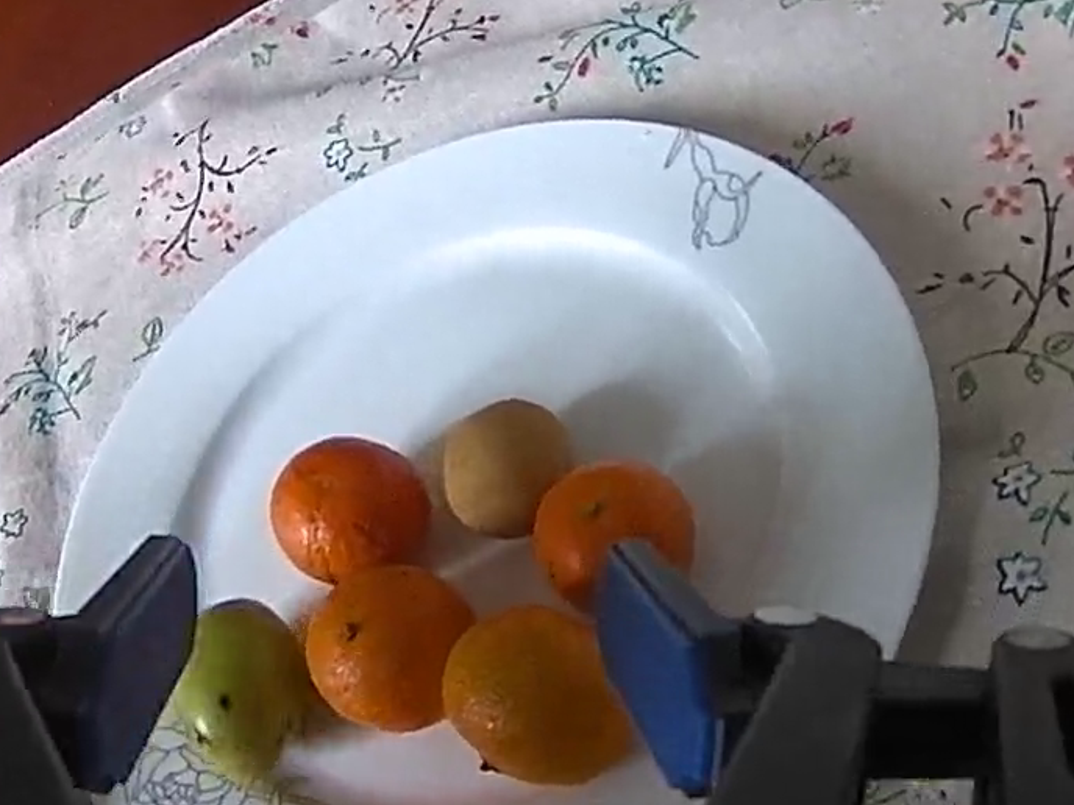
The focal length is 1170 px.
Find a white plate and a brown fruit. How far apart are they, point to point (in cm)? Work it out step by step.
White plate: pixel (659, 287), depth ~ 26.2 cm
Brown fruit: pixel (503, 456), depth ~ 23.0 cm
Offset across the image ~ 5.2 cm
Depth offset = 26.2 - 23.0 = 3.2 cm
Straight-line distance = sqrt(offset across the image**2 + depth offset**2) = sqrt(5.2**2 + 3.2**2) = 6.1 cm
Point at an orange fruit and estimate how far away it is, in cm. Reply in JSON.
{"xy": [383, 640], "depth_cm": 20.9}
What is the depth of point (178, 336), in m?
0.317
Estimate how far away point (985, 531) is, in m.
0.193
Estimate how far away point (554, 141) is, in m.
0.294
